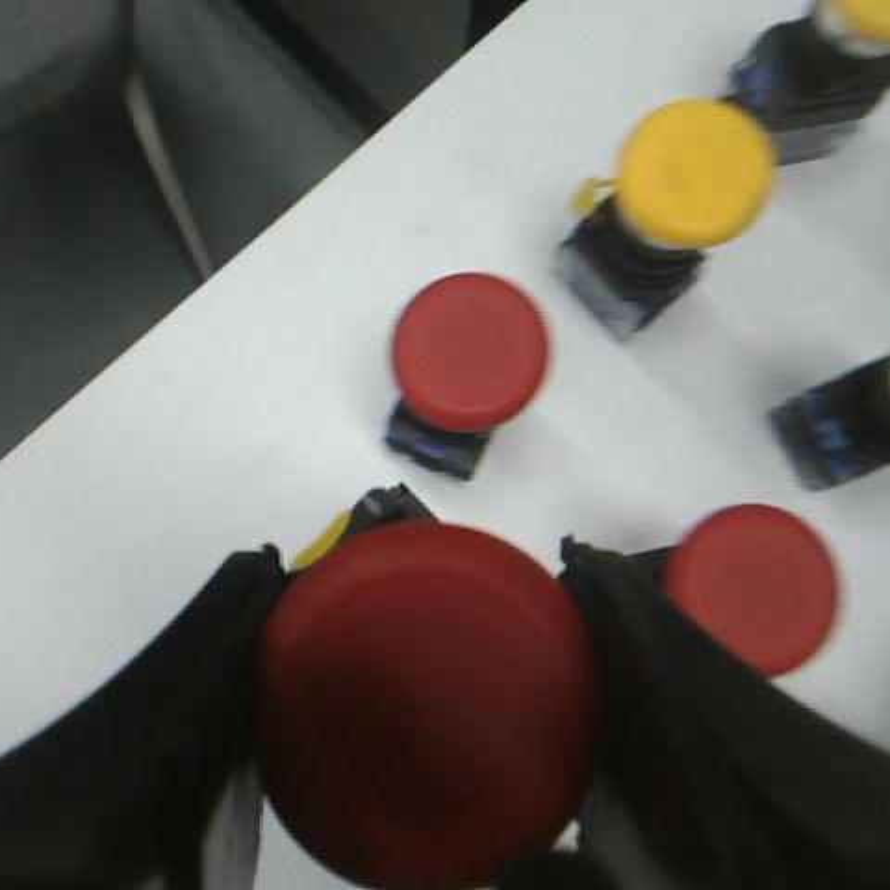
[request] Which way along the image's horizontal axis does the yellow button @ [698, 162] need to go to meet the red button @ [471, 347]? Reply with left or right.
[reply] left
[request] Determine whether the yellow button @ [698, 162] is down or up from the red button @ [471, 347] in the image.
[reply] up
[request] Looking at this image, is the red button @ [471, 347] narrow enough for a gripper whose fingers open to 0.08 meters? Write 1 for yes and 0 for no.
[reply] 1
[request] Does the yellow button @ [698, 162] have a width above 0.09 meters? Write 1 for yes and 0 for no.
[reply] 0
